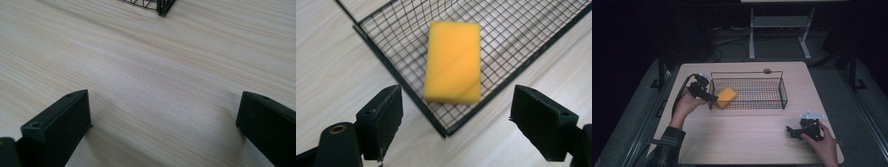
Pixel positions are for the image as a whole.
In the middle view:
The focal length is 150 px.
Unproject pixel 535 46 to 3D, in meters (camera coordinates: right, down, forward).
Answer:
(0.142, -0.057, 0.233)

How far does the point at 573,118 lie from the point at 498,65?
170mm

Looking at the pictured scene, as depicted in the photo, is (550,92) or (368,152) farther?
(550,92)

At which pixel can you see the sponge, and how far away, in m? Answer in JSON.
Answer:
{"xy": [453, 63], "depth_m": 0.189}

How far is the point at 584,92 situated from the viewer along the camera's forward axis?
0.704ft

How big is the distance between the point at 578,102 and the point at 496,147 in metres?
0.133

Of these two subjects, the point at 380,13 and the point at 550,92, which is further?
the point at 380,13

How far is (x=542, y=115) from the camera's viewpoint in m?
0.072

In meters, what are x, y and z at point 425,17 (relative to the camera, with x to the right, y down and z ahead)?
(-0.030, -0.108, 0.246)

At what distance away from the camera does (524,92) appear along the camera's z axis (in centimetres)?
8.4

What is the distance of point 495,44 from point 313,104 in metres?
0.278

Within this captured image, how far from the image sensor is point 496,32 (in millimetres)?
239

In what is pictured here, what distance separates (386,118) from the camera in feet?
0.236

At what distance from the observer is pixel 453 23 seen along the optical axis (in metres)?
0.205

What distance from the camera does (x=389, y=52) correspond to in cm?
23.0

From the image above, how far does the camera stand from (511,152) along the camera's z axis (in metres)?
0.195

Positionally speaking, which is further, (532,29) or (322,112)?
(532,29)

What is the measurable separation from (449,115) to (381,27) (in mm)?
174
